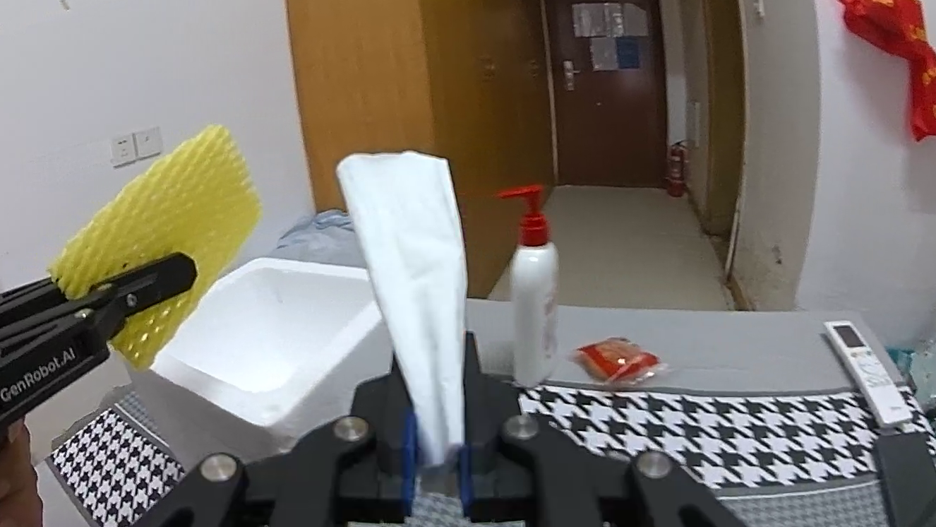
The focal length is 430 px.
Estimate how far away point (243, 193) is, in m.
0.205
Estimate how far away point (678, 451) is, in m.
0.295
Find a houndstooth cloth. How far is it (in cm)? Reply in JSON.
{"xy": [680, 430], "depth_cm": 31.6}
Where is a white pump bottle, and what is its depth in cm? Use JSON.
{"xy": [536, 289], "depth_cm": 38.0}
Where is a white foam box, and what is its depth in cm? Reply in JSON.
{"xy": [264, 338], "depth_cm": 38.0}
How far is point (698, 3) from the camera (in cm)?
216.6
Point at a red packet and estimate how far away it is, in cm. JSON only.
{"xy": [620, 359], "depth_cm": 39.6}
